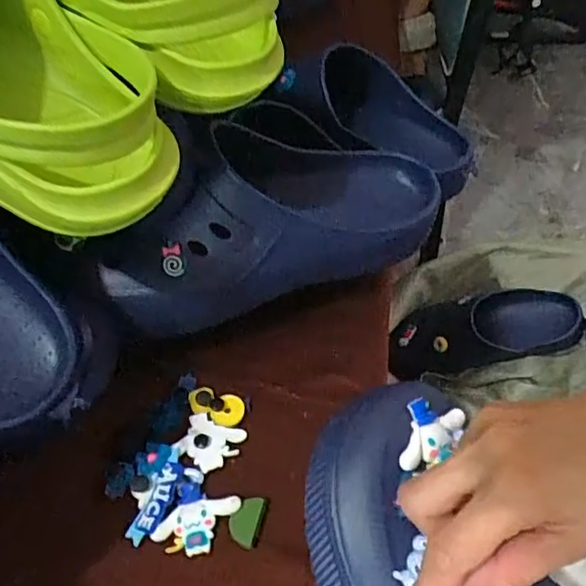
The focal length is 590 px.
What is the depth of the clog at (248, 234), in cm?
42.5
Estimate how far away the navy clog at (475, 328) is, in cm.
96.2
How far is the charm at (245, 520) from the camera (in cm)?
36.9
